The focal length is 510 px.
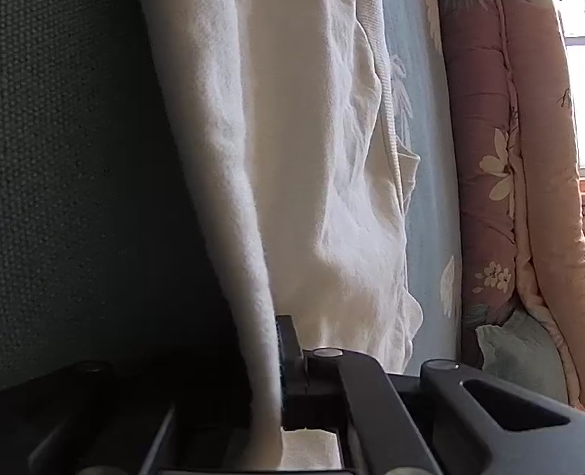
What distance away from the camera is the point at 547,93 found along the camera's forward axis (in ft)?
2.550

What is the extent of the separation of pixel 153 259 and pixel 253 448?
0.047 m

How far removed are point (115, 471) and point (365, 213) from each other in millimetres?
183

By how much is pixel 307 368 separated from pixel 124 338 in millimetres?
39

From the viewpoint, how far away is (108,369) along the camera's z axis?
0.280 ft

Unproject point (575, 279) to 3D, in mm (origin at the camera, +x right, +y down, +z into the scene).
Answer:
(494, 79, 813)

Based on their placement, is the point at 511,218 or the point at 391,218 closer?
the point at 391,218

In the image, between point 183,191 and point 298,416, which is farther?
point 183,191

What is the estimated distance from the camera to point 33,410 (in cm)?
6.7

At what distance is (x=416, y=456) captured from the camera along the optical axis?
0.065 m

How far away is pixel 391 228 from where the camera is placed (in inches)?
9.64

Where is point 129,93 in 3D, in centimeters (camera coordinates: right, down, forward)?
(-3.5, -3.1, 10.5)

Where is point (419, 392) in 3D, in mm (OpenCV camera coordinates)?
(23, 28, 89)

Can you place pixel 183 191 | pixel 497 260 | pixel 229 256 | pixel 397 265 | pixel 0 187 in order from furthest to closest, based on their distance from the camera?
pixel 497 260
pixel 397 265
pixel 183 191
pixel 229 256
pixel 0 187

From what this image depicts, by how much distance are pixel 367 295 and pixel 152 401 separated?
133 millimetres

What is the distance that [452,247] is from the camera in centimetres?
66.6

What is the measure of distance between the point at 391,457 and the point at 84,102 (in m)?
0.081

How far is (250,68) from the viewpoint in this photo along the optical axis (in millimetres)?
152

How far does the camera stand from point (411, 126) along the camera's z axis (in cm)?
40.1

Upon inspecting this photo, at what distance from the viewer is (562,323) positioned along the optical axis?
83.2 centimetres

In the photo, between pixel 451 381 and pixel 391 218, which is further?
pixel 391 218

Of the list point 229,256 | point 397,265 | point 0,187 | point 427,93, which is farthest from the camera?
point 427,93

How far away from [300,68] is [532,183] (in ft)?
2.527
